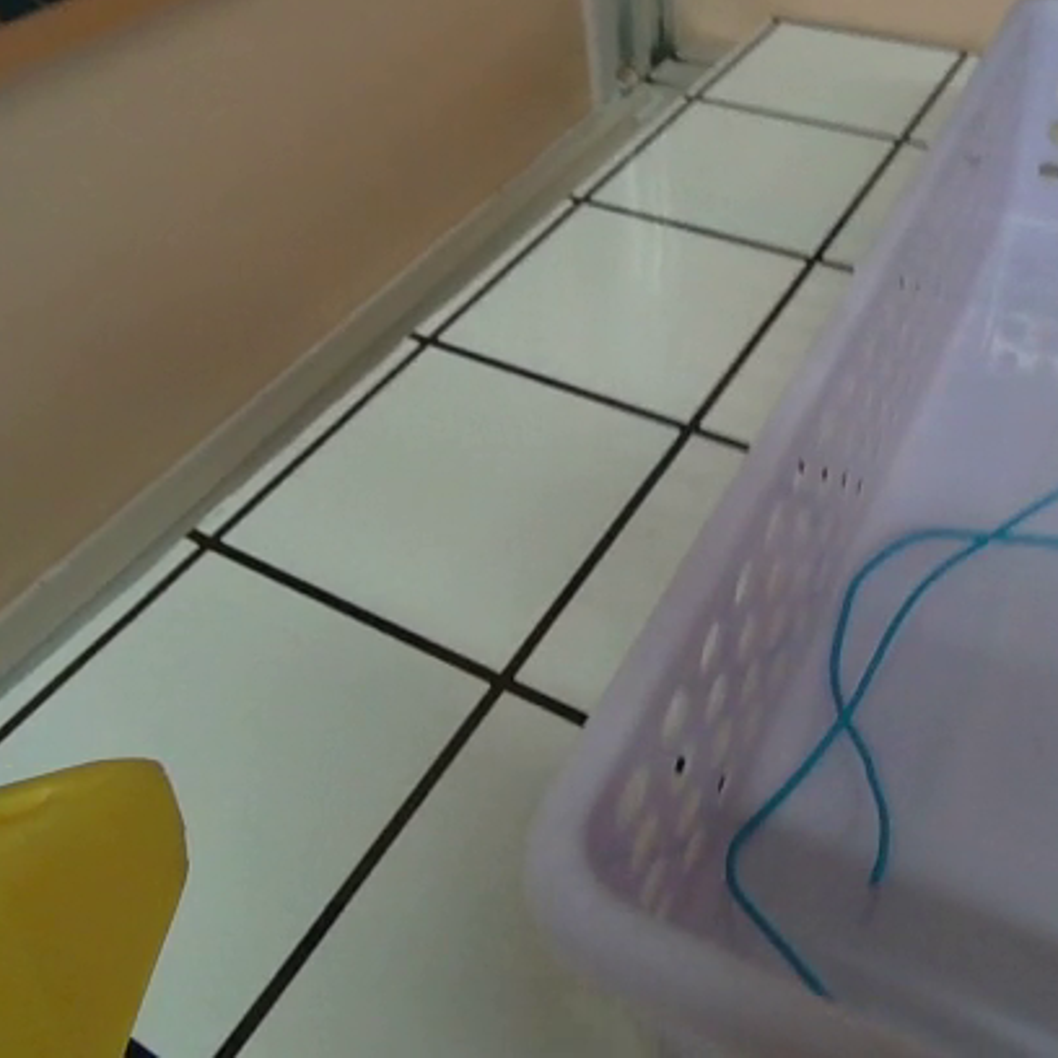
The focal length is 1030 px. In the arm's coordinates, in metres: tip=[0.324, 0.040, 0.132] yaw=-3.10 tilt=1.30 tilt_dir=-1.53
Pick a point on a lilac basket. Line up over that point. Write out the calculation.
Lilac basket: pixel (704, 698)
Spot straight below the gripper: (688, 992)
Gap right in the image: about 0.003 m
Gap up in the image: about 0.054 m
Image right, in the arm's axes = (cos(yaw), sin(yaw)) = (cos(-3.10), sin(-3.10)) = (-0.999, -0.042)
Image up, in the arm's axes = (-sin(yaw), cos(yaw)) = (0.042, -0.999)
Move = gap right * image right + gap up * image up = 0.003 * (-0.999, -0.042) + 0.054 * (0.042, -0.999) = (-0.001, -0.054) m
Goal = tip + move = (0.324, 0.040) + (-0.001, -0.054) = (0.323, -0.014) m
Distance to move = sqrt((-0.001)^2 + (-0.054)^2) = 0.054 m
Lined up to begin with (within 0.02 m)? 0.054 >= 0.02, so no
